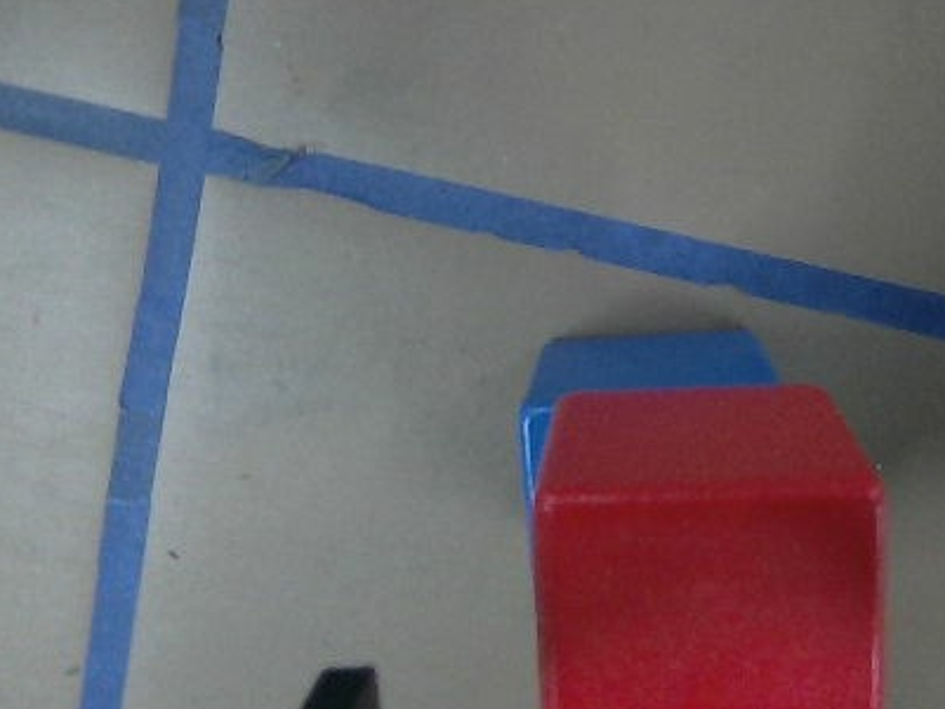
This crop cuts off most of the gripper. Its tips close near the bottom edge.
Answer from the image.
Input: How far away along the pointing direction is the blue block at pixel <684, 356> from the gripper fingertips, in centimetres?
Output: Approx. 7.0 cm.
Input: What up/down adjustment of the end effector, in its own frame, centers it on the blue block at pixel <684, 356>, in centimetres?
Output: 3.7 cm up.
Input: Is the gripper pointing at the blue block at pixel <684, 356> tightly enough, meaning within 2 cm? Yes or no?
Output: no
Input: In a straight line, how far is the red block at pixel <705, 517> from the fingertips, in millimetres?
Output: roughly 30 mm
